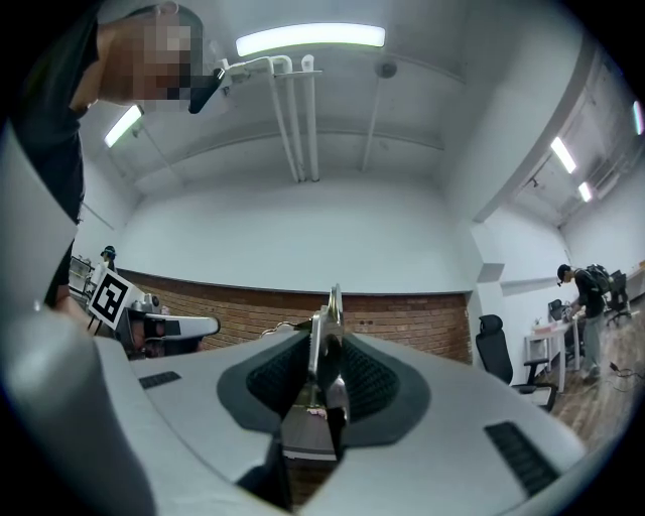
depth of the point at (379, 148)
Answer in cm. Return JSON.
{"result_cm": 164.9}
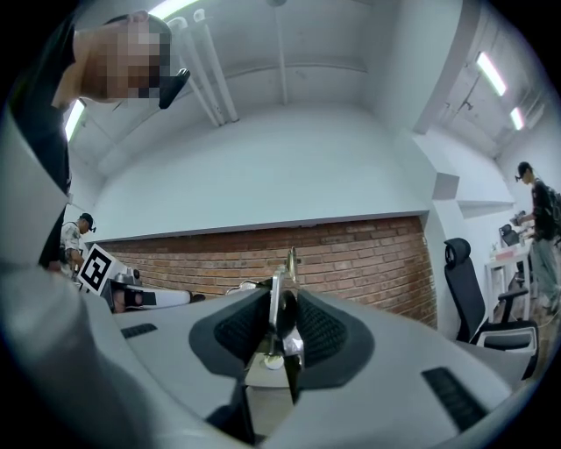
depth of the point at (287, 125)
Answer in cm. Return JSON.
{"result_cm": 116.3}
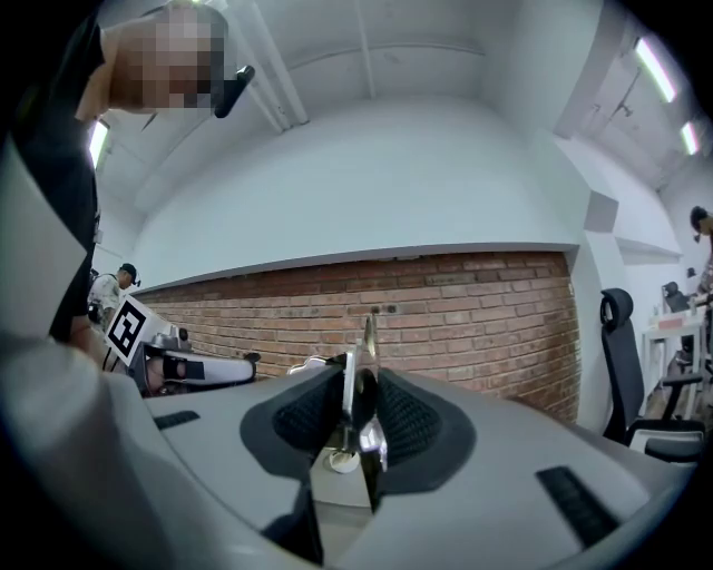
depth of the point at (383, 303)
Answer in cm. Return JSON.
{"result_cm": 74.1}
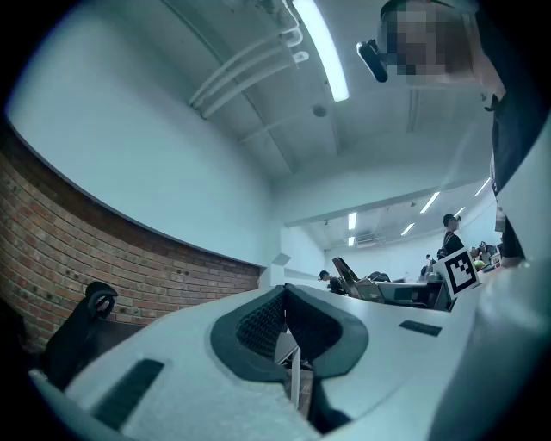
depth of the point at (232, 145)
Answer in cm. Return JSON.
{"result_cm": 165.4}
